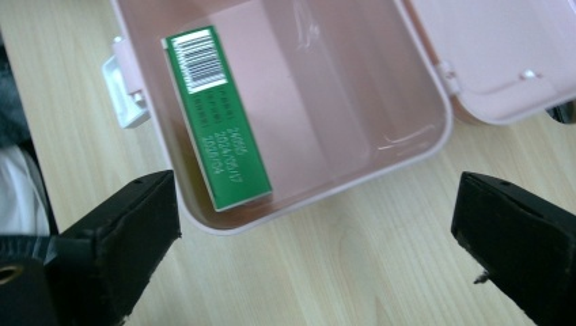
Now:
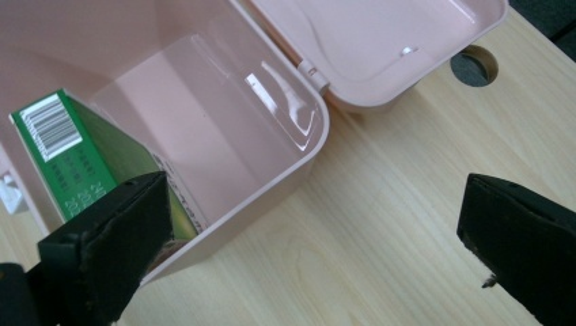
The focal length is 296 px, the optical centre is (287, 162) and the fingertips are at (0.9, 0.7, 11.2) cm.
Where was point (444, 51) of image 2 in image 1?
[568, 85]
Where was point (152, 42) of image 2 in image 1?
out of view
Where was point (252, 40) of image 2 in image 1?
[387, 22]
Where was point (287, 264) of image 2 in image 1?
[331, 238]
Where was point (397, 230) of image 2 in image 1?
[440, 236]
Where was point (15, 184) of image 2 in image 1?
[145, 103]
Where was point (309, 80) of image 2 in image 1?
[442, 82]
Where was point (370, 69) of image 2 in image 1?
[488, 84]
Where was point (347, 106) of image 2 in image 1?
[463, 116]
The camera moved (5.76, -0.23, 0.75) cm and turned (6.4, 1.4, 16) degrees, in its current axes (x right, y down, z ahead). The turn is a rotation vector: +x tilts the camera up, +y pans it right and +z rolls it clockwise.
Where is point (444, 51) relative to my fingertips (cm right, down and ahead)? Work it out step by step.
In image 1: (568, 85)
Lens distortion: small
Corrected for the turn = (568, 85) rotated by (-6.4, -1.4, -16) degrees = (520, 52)
Parallax in x = 520 - 444 = 76 px
Pixels from centre = 520 - 287 = 233 px
Depth = (focal length × move right - pixels from centre × move ahead) / parallax = (296 × 5.76 - 233 × 0.75) / 76 = (1704.96 - 174.75) / 76 = 1530.21 / 76 = 20.1 cm
Right of the camera = (x - centre x) × depth / focal length = (444 - 287) × 20.1 / 296 = 10.7 cm
Down from the camera = (y - centre y) × depth / focal length = (51 - 162) × 20.1 / 296 = -7.5 cm
From the fingertips = (right, down, depth) - fingertips = (10.7, -7.5, 20.1) - (0.9, 0.7, 11.2) = (9.8, -8.2, 8.9) cm
Between the fingers? no
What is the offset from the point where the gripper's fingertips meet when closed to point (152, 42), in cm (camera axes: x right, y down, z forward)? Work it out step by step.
In image 1: out of view, so can't triangulate
Estimated depth ≈ 29.8 cm
Right of the camera ≈ -13.7 cm
Down from the camera ≈ -12.2 cm
From the fingertips = (right, down, depth) - fingertips = (-13.7, -12.2, 29.8) - (0.9, 0.7, 11.2) = (-14.6, -12.9, 18.6) cm
Between the fingers? no
